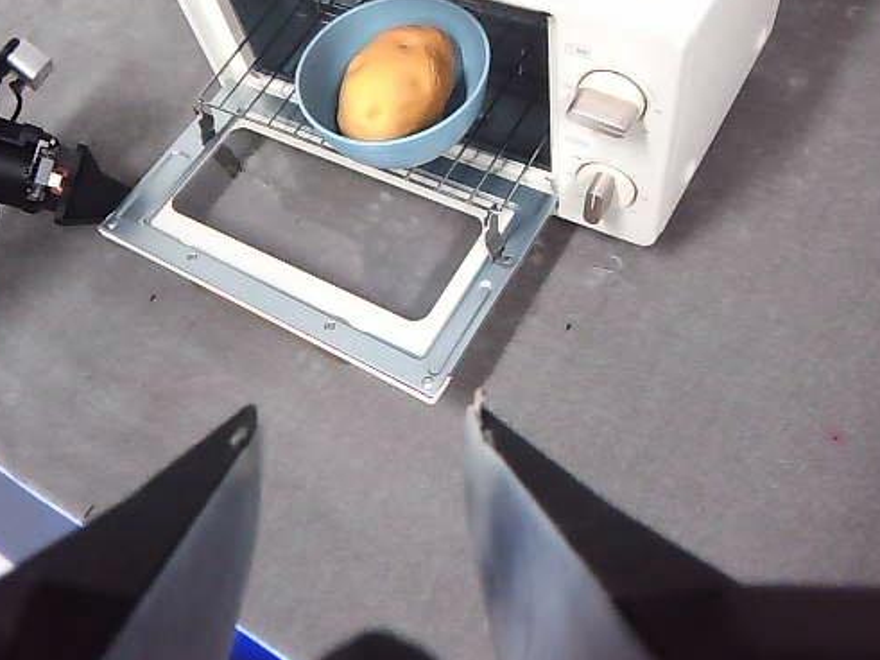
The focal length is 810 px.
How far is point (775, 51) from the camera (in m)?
0.601
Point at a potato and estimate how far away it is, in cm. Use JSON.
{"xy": [398, 79], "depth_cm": 47.5}
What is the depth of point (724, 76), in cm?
48.0
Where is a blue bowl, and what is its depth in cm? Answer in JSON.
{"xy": [346, 34], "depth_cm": 52.1}
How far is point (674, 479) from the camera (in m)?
0.458
